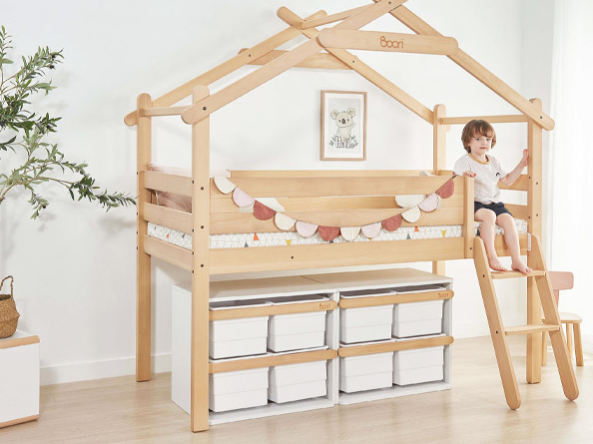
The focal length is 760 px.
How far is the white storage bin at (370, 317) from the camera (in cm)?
356.4
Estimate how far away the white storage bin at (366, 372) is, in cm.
357.6
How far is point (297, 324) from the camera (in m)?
3.404
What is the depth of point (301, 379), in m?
3.414
